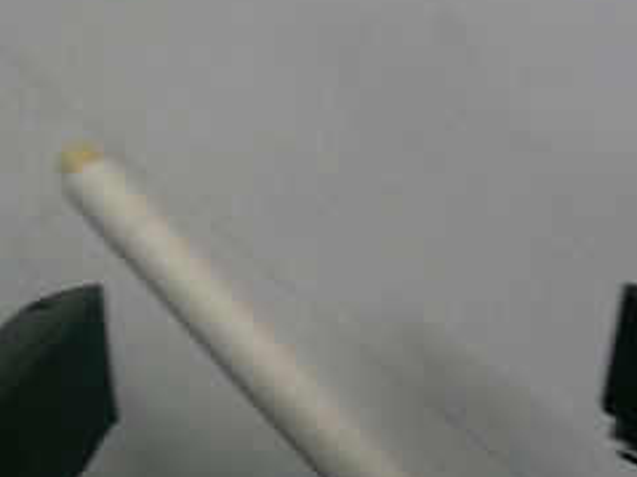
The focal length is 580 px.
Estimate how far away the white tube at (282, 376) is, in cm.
14.5
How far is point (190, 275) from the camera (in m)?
0.15
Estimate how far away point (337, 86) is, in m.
0.16
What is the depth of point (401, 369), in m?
0.14
